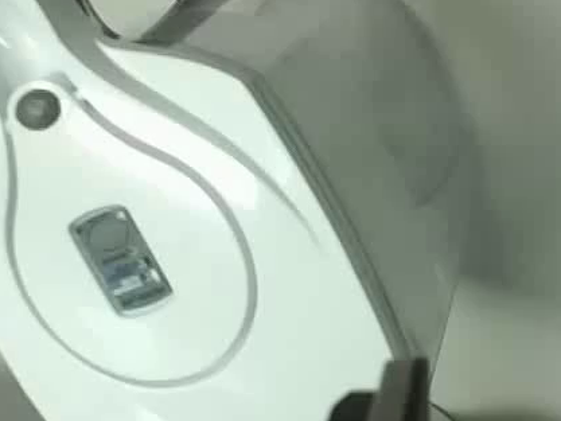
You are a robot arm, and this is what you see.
Q1. ok so pixel (69,22) and pixel (57,381), which one is further away from the camera in this shot
A1. pixel (57,381)

Q2. I'd like to know the distance between pixel (20,289) and pixel (353,77). Measure in mm. Just the number.
A2. 143

Q3. Depth to pixel (20,276), please. Measure in mm. Just the number.
A3. 357

Q4. Tell me if pixel (361,362) is nearer to the camera than 200 mm. (Y/N)
A4. N

Q5. Tell me the distance from the camera to pixel (20,289). Measure in mm. Just the number.
A5. 359

Q6. Determine the distance from pixel (279,350) to pixel (361,362). Measure in mm. Just the number.
A6. 28

